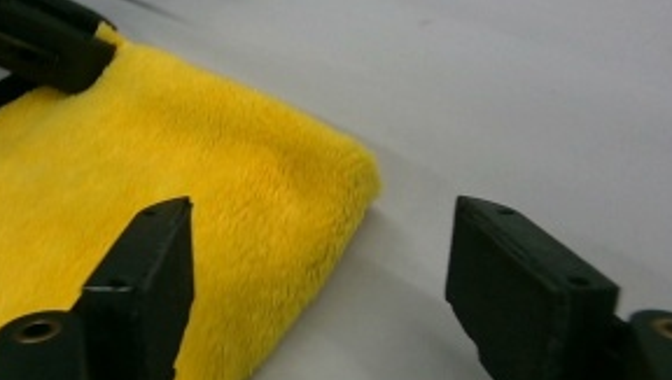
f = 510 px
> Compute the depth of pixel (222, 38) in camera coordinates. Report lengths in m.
0.207 meters.
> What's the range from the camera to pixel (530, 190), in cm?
14.9 centimeters.
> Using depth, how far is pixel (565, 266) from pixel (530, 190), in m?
0.078 meters.
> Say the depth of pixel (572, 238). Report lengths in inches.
5.5 inches.
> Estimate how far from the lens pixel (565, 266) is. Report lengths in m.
0.076 meters.
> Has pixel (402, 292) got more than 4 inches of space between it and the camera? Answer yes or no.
Yes.
